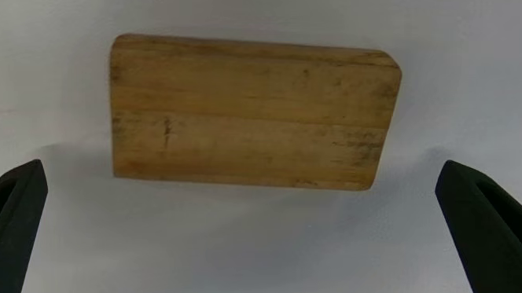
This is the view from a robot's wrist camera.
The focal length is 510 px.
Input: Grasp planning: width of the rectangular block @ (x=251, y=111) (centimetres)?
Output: ~3 cm
